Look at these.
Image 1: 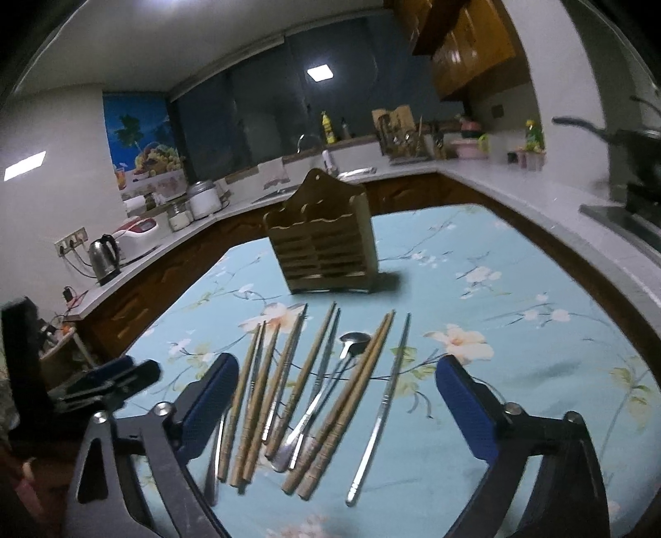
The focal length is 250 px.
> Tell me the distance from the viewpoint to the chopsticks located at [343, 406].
0.209m
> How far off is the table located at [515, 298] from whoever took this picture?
0.264m
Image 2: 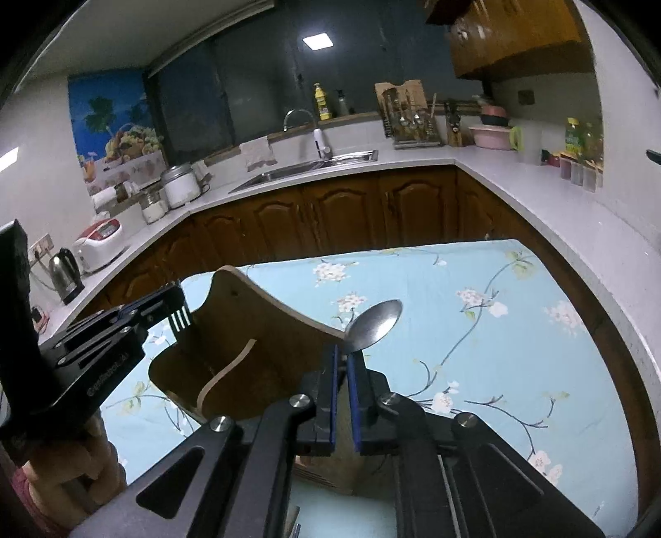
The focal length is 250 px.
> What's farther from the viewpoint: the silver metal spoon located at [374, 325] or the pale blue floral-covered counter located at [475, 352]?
the pale blue floral-covered counter
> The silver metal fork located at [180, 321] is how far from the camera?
0.173m
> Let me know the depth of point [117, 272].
0.804m
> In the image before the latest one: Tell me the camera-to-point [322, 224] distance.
0.332m
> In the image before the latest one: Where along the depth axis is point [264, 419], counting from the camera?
0.210m
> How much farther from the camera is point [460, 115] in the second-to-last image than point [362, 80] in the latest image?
0.200m
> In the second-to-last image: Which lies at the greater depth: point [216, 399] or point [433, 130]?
point [433, 130]
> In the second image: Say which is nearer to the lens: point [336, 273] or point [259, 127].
point [336, 273]
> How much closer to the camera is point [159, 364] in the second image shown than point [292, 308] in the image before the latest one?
0.222m
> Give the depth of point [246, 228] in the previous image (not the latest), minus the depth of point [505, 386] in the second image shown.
1.344m
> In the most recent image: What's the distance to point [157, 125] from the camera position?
1.521m
